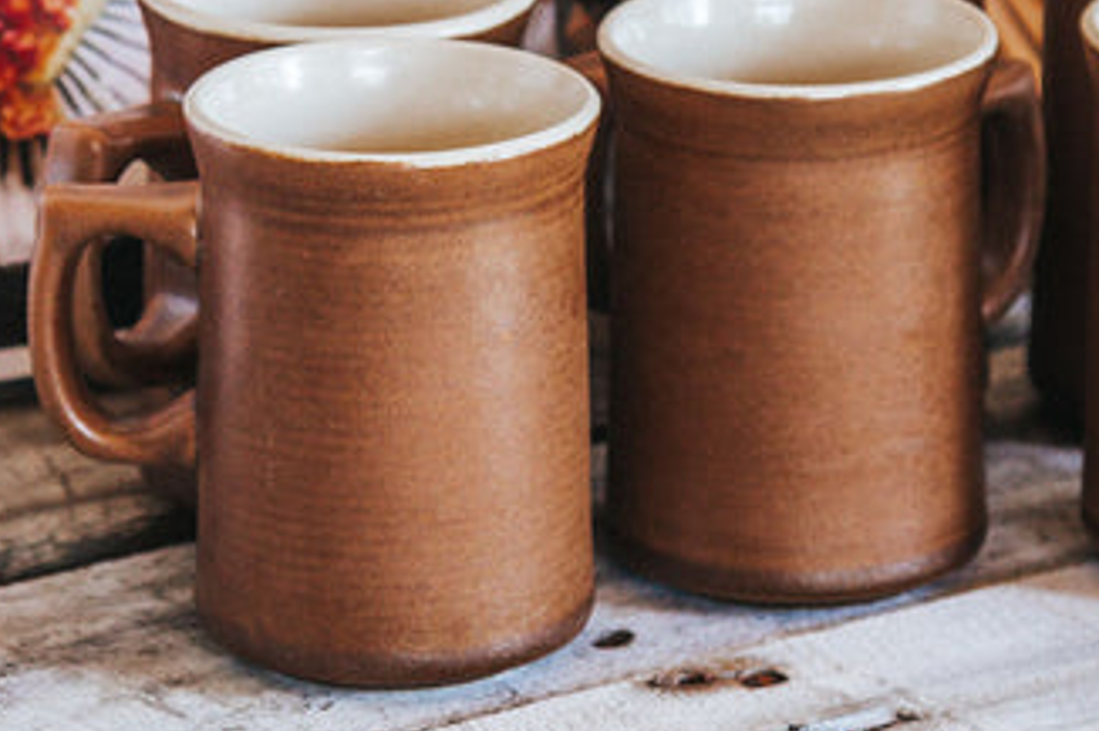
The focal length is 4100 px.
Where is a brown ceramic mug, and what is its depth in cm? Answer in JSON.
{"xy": [369, 352], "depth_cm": 81.7}
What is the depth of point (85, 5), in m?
0.995
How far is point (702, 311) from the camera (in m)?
0.863
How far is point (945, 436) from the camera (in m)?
0.881
